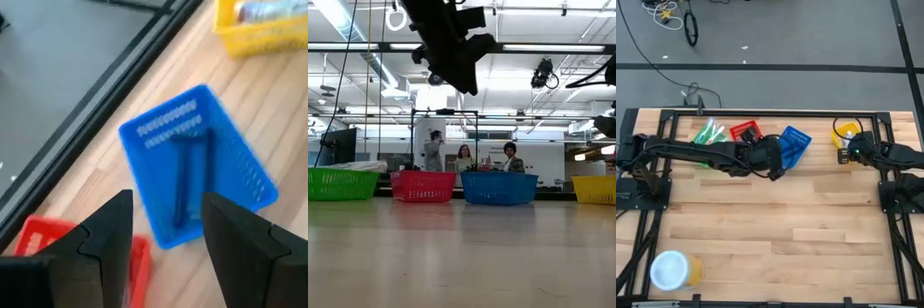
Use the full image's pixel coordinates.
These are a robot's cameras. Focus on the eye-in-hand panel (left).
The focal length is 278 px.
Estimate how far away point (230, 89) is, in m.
0.36
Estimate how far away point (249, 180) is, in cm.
28.0
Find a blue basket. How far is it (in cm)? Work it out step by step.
Pixel: (243, 167)
Edges: (138, 188), (244, 140)
Apparent span = sqrt((244 - 138)**2 + (188 - 140)**2) = 116 px
Physical span ~ 11.2 cm
Depth = focal length * physical span / apparent span = 278 * 11.2 / 116 = 26.8 cm
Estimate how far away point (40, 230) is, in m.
0.32
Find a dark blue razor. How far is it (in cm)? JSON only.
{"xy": [181, 181], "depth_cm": 32.0}
